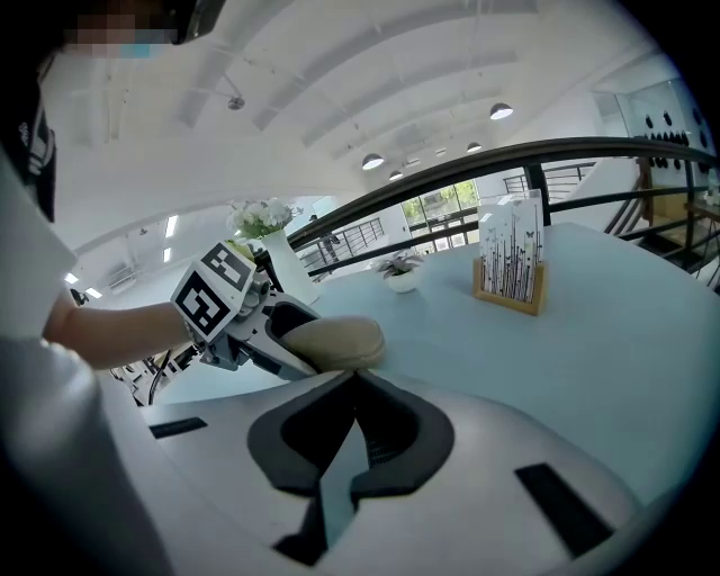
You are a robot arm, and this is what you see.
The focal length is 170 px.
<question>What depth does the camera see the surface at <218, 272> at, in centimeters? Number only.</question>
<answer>14.3</answer>
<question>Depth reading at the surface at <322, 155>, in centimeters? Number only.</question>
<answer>402.4</answer>
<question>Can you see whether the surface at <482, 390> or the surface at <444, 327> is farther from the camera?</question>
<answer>surface at <444, 327></answer>
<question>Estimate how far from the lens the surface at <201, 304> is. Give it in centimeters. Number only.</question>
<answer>12.9</answer>
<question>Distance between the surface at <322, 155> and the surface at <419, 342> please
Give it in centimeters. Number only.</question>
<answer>541.5</answer>
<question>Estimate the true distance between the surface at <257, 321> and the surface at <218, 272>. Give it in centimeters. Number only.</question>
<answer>7.0</answer>
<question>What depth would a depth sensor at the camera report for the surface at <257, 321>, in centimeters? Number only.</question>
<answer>18.1</answer>
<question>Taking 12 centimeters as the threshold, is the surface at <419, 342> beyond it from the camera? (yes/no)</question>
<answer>Yes.</answer>
